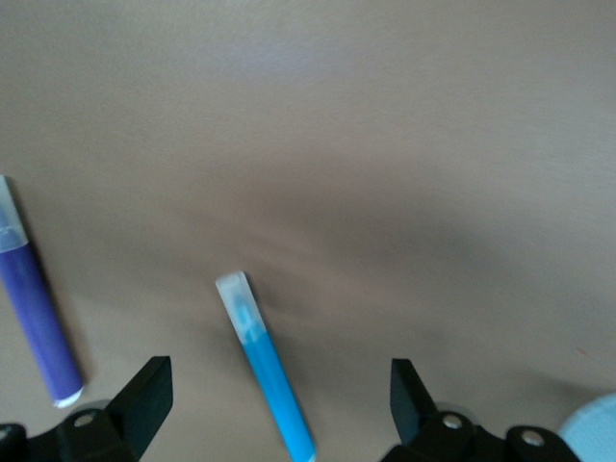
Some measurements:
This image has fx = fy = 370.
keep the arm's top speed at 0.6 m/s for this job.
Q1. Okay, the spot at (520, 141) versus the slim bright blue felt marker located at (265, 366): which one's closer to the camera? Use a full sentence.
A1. Looking at the spot at (520, 141) and the slim bright blue felt marker located at (265, 366), what sits nearer the lens is the spot at (520, 141).

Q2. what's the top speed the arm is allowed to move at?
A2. 0.6 m/s

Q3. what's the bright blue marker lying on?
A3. a plain greyish-beige surface

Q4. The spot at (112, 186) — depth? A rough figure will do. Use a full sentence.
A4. The spot at (112, 186) has a depth from the camera of 178mm.

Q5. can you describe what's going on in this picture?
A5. two capped markers, one purple and one bright blue, lie on a plain greyish-beige surface. the black gripper jaws are open at the bottom edge, and part of a rounded light blue thing shows in the bottom right corner. soft shadows fall across the middle.

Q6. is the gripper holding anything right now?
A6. no, nothing between its jaws

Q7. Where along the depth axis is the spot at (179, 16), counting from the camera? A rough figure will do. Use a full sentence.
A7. The estimated depth of the spot at (179, 16) from the camera is 153mm.

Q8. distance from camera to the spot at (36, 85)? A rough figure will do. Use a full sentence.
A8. Measured from the camera, the spot at (36, 85) is 163mm away.

